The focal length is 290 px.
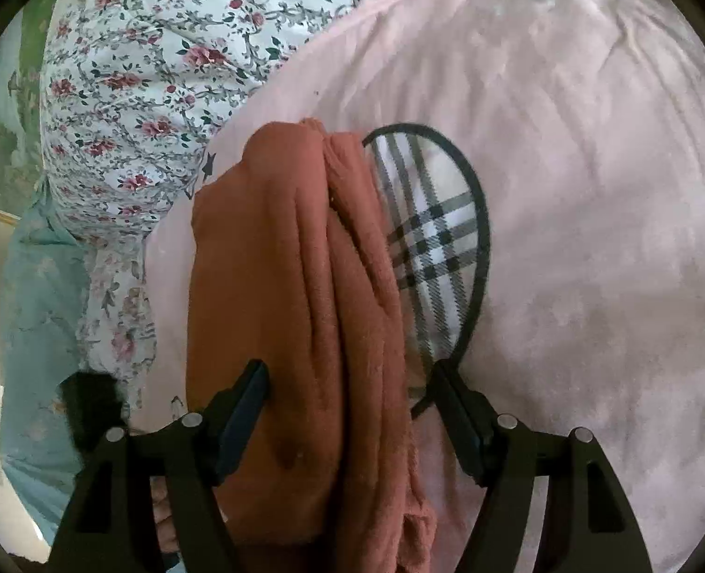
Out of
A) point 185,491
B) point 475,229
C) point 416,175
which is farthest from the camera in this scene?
point 416,175

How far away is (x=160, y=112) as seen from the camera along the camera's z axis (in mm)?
263

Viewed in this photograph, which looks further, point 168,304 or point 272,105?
point 168,304

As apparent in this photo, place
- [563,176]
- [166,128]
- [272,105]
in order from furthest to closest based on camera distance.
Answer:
[166,128] → [272,105] → [563,176]

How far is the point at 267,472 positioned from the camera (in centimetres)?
10.2

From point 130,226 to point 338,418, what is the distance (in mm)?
715

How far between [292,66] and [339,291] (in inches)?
10.33

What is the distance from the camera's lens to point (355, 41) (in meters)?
0.18

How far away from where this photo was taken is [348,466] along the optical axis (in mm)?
92

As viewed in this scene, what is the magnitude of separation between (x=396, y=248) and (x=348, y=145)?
6.3 centimetres

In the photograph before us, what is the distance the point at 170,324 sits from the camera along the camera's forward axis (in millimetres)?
404

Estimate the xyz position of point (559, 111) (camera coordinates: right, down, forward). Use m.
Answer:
(0.085, -0.072, 0.078)

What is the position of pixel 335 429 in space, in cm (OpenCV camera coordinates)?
(-0.6, 5.2, 9.5)

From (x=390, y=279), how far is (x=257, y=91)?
294mm

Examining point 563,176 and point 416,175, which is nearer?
point 563,176

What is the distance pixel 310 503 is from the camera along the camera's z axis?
3.37 inches

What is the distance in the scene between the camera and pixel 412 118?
0.13 metres

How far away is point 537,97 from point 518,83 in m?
0.01

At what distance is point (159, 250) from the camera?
0.47m

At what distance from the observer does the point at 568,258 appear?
80 millimetres

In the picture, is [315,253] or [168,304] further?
[168,304]

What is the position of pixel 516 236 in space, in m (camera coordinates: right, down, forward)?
(0.063, -0.019, 0.095)

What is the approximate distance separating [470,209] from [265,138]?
0.392 ft
